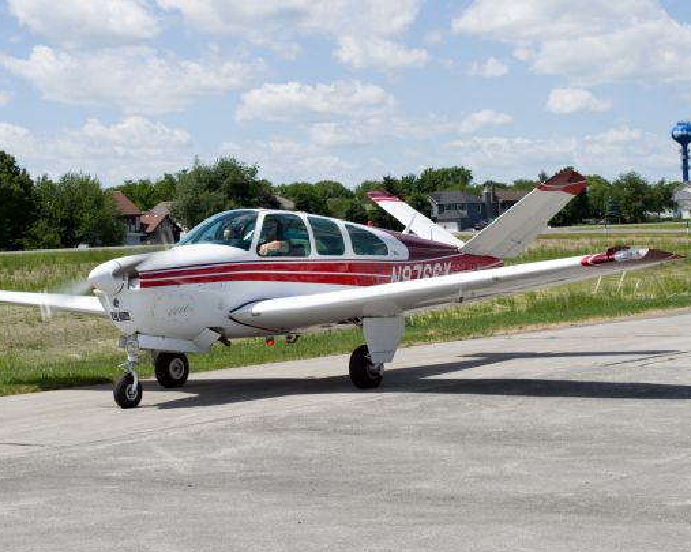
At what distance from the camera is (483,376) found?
1694 centimetres

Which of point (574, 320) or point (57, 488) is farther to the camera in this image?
point (574, 320)

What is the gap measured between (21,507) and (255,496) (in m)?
1.86

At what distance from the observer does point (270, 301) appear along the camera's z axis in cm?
1556

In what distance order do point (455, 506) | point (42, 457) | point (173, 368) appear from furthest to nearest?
point (173, 368)
point (42, 457)
point (455, 506)

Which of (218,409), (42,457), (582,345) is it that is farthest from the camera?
(582,345)

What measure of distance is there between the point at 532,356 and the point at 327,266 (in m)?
4.94

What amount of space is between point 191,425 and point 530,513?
574 centimetres

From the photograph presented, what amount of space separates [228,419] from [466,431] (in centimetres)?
305

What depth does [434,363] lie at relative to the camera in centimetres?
1946

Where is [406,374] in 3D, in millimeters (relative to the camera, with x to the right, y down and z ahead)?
(974, 1559, 17933)

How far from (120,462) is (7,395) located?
7.19 meters

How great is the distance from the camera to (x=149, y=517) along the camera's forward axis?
8.43 metres

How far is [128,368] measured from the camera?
49.5 feet

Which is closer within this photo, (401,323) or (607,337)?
(401,323)

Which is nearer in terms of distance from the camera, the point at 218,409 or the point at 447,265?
the point at 218,409

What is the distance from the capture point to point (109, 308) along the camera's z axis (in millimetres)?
14662

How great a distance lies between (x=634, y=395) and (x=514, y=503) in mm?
6081

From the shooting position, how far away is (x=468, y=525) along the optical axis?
7892 millimetres

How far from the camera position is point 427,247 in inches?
726

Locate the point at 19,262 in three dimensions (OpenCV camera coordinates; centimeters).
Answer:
(-1985, -83, 6826)

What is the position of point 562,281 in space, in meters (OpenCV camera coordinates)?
(3.02, 0.08, 15.77)

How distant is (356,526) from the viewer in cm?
793
